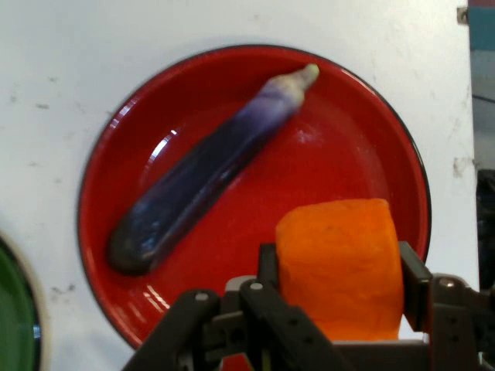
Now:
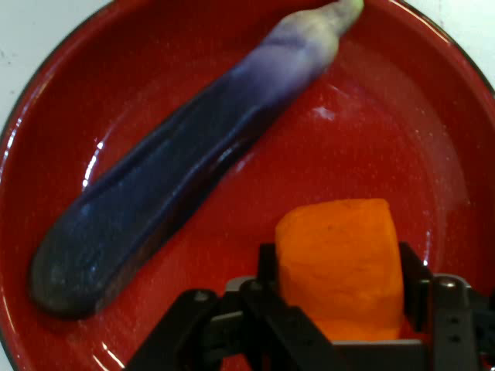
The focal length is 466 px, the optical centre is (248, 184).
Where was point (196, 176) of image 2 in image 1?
[214, 181]
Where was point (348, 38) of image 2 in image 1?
[310, 92]
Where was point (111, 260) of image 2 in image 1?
[162, 234]
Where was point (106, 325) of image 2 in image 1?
[154, 282]
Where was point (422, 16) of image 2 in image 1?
[358, 78]
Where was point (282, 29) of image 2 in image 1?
[268, 87]
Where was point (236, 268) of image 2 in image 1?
[241, 243]
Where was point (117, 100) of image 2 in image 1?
[159, 132]
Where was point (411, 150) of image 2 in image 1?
[355, 163]
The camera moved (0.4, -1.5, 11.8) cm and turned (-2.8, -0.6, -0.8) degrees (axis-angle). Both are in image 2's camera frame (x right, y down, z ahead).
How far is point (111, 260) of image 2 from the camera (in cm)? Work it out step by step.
Same point in image 1: (162, 234)
Lens distortion: small
Without the rotation = (162, 234) rotated by (2.8, 0.6, 0.8) degrees = (167, 210)
Disparity in x = 167 - 111 = 56 px
Pixels from centre = 167 - 248 = -81 px
Depth = (focal length * move right - pixels from centre * move ahead) / disparity = (466 * 0.4 - (-81) * 11.8) / 56 = (186.4 - (-955.8)) / 56 = 1142.2 / 56 = 20.4 cm
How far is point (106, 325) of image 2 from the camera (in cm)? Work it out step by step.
Same point in image 1: (154, 282)
Lens distortion: small
Without the rotation = (154, 282) rotated by (2.8, 0.6, 0.8) degrees = (159, 257)
Disparity in y = 257 - 325 = -68 px
Pixels from centre = 257 - 184 = 73 px
Depth = (focal length * move down - pixels from centre * move ahead) / disparity = (466 * (-1.5) - 73 * 11.8) / (-68) = (-699 - 861.4) / (-68) = -1560.4 / (-68) = 22.9 cm
